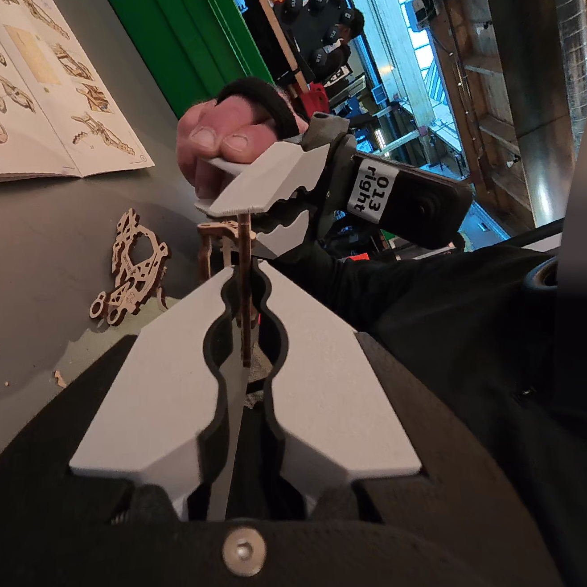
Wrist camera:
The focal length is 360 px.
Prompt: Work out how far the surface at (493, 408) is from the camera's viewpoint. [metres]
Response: 0.304 metres

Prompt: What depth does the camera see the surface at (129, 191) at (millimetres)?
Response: 294 millimetres

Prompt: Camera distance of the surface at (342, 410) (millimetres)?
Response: 75 millimetres

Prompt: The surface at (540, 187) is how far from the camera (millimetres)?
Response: 4554 millimetres

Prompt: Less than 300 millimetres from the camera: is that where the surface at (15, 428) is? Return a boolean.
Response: true

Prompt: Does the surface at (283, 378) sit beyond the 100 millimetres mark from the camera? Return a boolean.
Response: false

